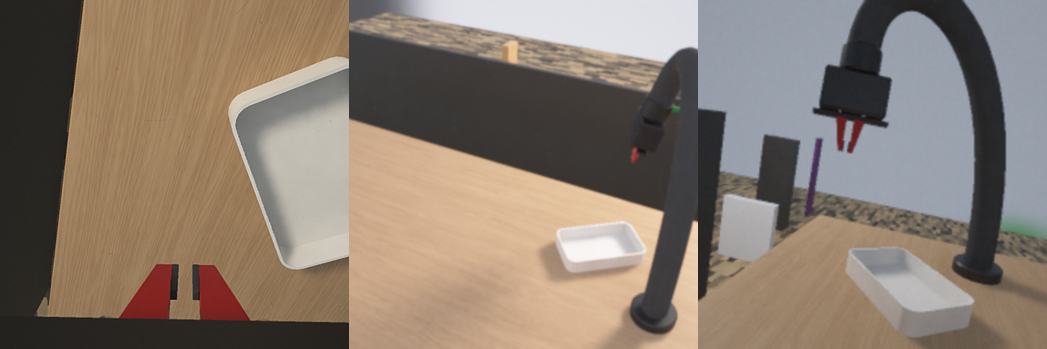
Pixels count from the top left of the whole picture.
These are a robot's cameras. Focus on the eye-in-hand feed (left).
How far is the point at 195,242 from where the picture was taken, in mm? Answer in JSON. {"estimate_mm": 359}
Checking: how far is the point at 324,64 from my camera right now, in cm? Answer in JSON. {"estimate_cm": 25.4}
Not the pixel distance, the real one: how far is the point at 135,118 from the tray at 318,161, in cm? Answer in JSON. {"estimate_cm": 17.6}
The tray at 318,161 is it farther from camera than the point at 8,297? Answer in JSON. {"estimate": false}
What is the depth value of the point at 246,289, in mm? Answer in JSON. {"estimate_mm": 388}
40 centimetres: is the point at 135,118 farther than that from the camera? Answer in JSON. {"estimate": false}
